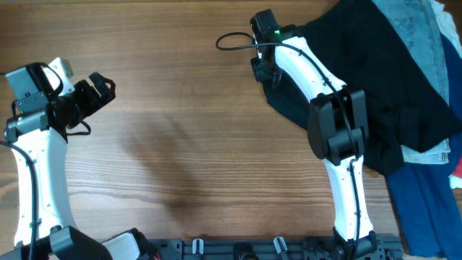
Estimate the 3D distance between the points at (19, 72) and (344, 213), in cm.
64.3
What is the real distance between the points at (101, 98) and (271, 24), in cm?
41.3
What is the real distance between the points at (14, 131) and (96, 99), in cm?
19.3
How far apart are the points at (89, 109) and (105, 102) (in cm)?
3.4
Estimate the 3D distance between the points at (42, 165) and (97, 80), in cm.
27.6
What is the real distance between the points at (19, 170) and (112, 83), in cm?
33.1
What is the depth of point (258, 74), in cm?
88.1
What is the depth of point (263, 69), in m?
0.88
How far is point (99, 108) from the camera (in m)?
0.69
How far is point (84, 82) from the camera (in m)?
0.67
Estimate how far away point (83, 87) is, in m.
0.67
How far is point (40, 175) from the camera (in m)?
0.45
